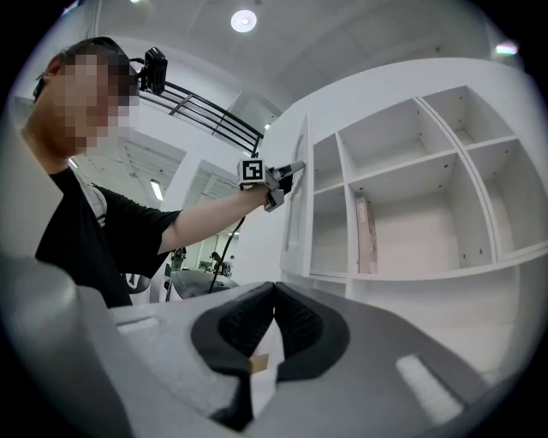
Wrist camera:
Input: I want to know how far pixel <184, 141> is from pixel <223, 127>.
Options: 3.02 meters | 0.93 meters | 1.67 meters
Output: 0.93 meters
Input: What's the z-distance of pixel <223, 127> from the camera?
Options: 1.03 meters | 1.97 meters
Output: 1.97 meters
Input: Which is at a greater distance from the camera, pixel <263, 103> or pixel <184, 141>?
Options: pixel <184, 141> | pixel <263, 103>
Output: pixel <263, 103>
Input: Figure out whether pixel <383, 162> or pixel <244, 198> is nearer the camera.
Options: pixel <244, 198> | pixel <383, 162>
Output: pixel <244, 198>
